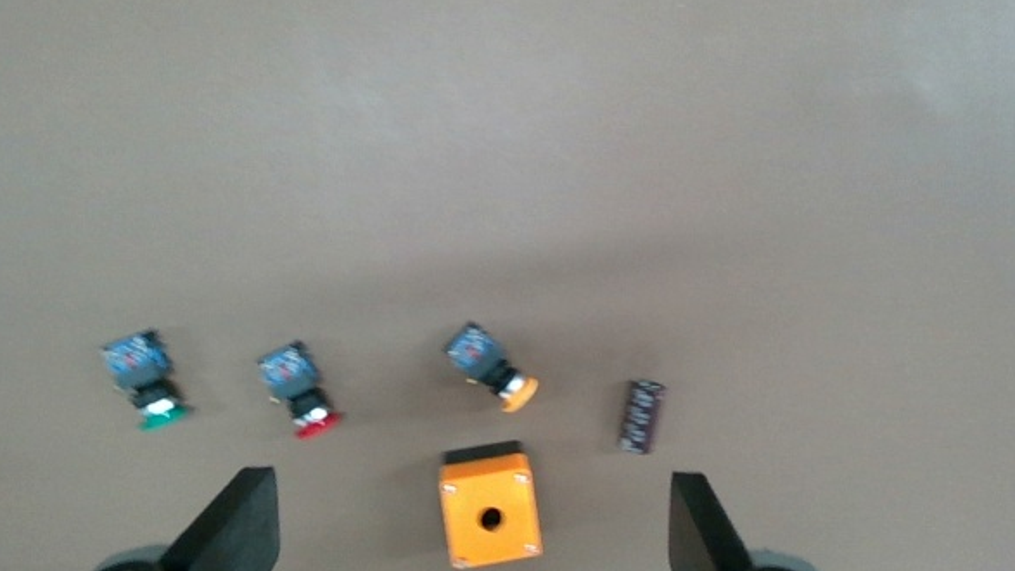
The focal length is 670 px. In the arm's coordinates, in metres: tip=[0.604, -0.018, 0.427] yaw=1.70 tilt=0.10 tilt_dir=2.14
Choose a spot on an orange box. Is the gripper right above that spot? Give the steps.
Orange box: at (488, 485)
Where the gripper would land: (462, 278)
Offset right in the image ~ 0.018 m
Offset up in the image ~ -0.166 m
Image right, in the arm's axes = (cos(yaw), sin(yaw)) = (cos(1.70), sin(1.70)) = (-0.129, 0.992)
Image up, in the arm's axes = (-sin(yaw), cos(yaw)) = (-0.992, -0.129)
Move = offset right * image right + offset up * image up = 0.018 * (-0.129, 0.992) + (-0.166) * (-0.992, -0.129) = (0.162, 0.039) m
New position = tip + move = (0.604, -0.018) + (0.162, 0.039) = (0.766, 0.021) m
Distance to move = sqrt(0.162**2 + 0.039**2) = 0.167 m
Lined up (within 0.02 m)? 0.167 >= 0.02, so no
